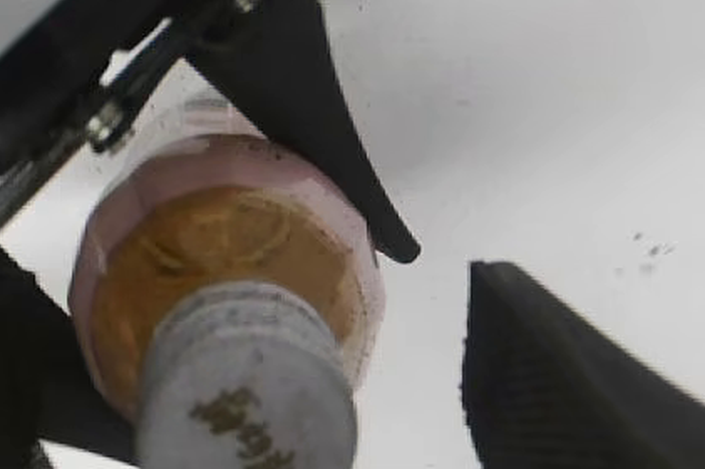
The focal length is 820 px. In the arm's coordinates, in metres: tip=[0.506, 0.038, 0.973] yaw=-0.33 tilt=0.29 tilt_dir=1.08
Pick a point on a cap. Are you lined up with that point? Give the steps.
Cap: at (247, 417)
Spot straight below the gripper: (259, 328)
Gap right in the image ≈ -0.003 m
Gap up in the image ≈ -0.004 m
Image right, in the arm's axes = (cos(yaw), sin(yaw)) = (cos(-0.33), sin(-0.33)) = (0.946, -0.324)
Image up, in the arm's axes = (-sin(yaw), cos(yaw)) = (0.324, 0.946)
Move = gap right × image right + gap up × image up = -0.003 × (0.946, -0.324) + (-0.004) × (0.324, 0.946) = (-0.004, -0.003) m
New position = tip + move = (0.506, 0.038) + (-0.004, -0.003) = (0.502, 0.035) m
Length of the move = √((-0.004)² + (-0.003)²) = 0.005 m
Lined up (within 0.02 m)? 0.005 < 0.02, so yes
